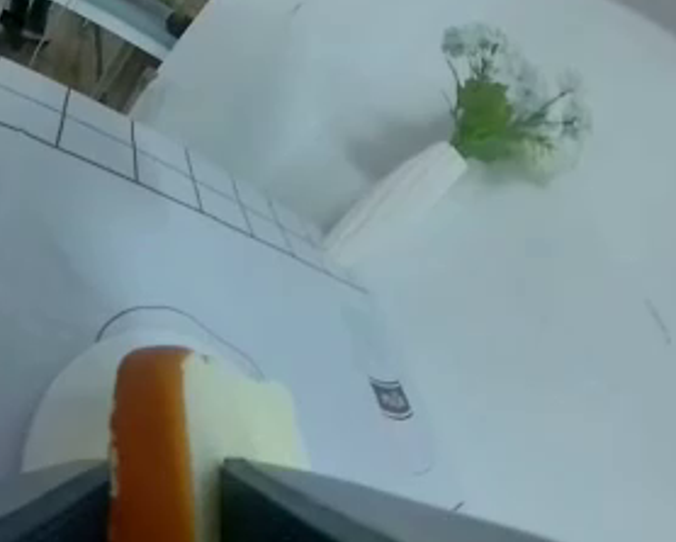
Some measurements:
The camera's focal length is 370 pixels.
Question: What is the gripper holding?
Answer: A bread-like piece with an orange-brown edge

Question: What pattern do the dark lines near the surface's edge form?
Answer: Grid

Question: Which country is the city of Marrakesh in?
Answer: Morocco

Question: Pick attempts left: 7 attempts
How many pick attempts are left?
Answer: There are 7 attempts left.

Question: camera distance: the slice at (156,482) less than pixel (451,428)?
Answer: Yes

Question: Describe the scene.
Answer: A gripper holds a pale, bread-like piece with an orange-brown edge above a white surface marked with dark lines. A white vase with green leaves and small white flowers stands nearby. Part of a wooden floor shows in the top left corner.

